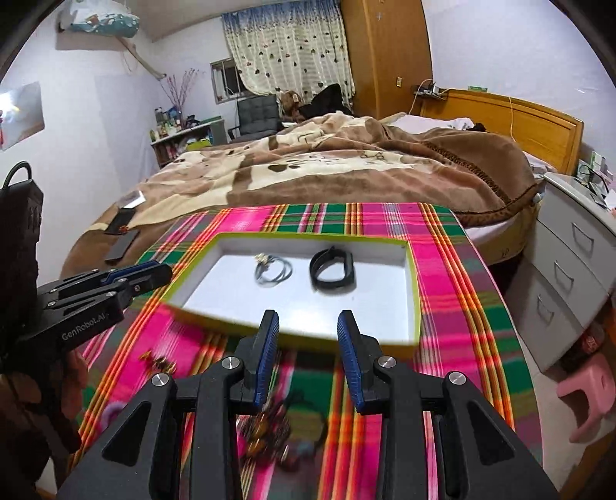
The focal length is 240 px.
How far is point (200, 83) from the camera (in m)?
1.942
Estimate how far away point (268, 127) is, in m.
2.141
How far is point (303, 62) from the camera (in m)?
1.905
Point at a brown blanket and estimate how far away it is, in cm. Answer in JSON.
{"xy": [332, 159], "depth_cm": 87.2}
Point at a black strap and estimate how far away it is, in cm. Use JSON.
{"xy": [322, 257], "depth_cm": 30.1}
